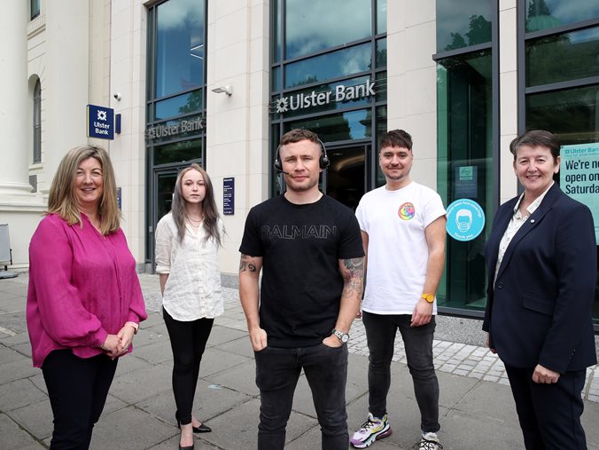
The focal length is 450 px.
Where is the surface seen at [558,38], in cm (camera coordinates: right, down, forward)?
(305, -219, 524)

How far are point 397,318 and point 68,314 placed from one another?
1.98 meters

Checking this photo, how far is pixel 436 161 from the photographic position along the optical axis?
626 centimetres

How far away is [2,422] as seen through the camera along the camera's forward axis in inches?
142

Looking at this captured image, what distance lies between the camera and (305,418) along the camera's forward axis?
3584 millimetres

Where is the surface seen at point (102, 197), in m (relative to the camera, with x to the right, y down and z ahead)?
(-1.07, -0.15, 2.47)

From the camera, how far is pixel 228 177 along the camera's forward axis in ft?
31.9

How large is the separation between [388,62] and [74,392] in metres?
6.42

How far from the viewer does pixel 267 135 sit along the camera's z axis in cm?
945

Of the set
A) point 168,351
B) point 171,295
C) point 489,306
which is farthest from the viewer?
point 168,351

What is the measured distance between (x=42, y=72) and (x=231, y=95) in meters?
9.82

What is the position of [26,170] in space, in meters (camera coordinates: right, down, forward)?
(-8.60, -1.70, 14.38)

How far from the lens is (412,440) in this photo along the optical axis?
3.21 meters

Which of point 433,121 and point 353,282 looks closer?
point 353,282

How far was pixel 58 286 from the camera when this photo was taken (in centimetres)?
212

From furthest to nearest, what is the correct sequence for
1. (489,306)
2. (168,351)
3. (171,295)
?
(168,351) > (171,295) > (489,306)

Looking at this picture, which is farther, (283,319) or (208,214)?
(208,214)

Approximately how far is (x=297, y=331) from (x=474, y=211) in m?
4.36

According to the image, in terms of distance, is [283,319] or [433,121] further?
[433,121]

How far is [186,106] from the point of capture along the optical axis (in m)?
11.4

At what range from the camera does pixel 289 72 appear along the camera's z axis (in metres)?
9.35

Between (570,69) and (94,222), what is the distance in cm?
539

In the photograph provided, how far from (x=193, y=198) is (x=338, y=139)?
5.57m
